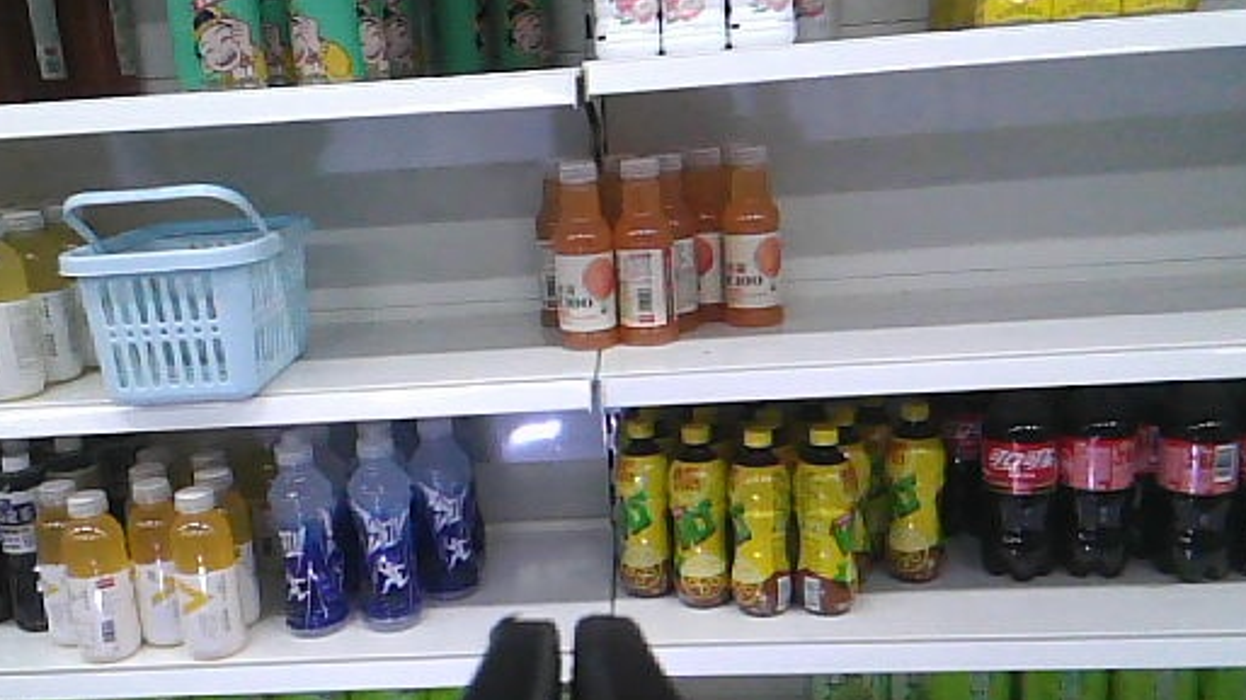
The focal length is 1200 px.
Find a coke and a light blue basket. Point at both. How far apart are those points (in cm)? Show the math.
Coke: pixel (1024, 425), depth: about 128.3 cm
Light blue basket: pixel (199, 303), depth: about 113.0 cm
Offset in the image plane: about 84.2 cm
Depth offset = 128.3 - 113.0 = 15.3 cm
Distance = sqrt(offset in the image plane^2 + depth offset^2) = sqrt(84.2^2 + 15.3^2) = 85.6 cm
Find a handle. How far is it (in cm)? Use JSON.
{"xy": [219, 194], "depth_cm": 111.9}
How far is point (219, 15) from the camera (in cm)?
110.5
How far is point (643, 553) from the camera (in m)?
1.152
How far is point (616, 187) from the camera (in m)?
1.270
